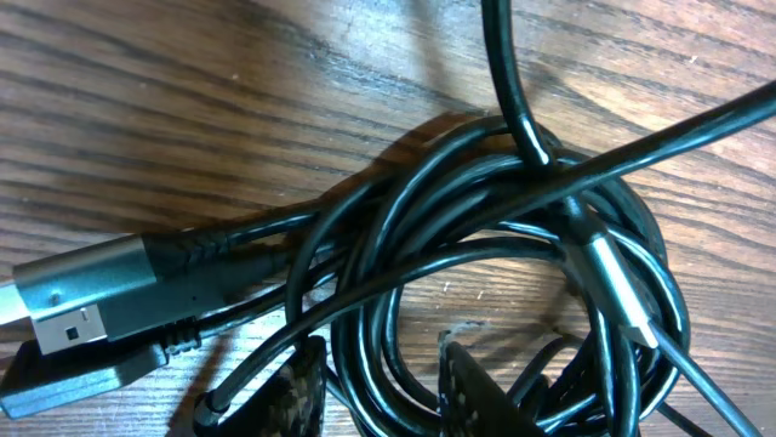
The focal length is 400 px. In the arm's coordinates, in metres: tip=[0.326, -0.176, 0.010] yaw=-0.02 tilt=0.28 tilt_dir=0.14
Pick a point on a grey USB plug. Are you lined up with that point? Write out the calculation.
Grey USB plug: pixel (84, 298)
Spot straight below the gripper: (383, 355)
Error right in the image ≈ -0.059 m
Error up in the image ≈ 0.025 m
Image right, in the arm's axes = (cos(yaw), sin(yaw)) = (cos(-0.02), sin(-0.02)) = (1.000, -0.020)
Image up, in the arm's axes = (-sin(yaw), cos(yaw)) = (0.020, 1.000)
Move = error right · image right + error up · image up = -0.059 · (1.000, -0.020) + 0.025 · (0.020, 1.000) = (-0.058, 0.026) m
Goal = tip + move = (0.326, -0.176) + (-0.058, 0.026) = (0.268, -0.150) m
Distance to move = √((-0.058)² + 0.026²) = 0.064 m
Lined up (within 0.02 m)? 0.064 ≥ 0.02, so no
